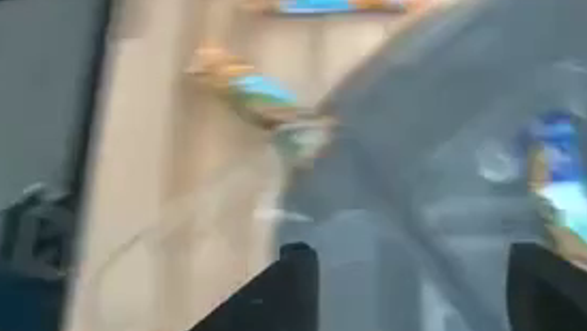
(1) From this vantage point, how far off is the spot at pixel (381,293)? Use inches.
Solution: 17
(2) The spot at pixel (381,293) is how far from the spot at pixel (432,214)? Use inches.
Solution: 2
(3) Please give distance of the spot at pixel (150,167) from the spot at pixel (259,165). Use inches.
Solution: 4
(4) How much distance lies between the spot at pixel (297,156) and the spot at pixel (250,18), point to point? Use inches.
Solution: 5
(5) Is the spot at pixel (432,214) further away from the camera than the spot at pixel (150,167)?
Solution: No
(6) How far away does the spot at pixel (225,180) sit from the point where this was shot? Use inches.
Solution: 20
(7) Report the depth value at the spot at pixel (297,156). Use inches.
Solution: 19
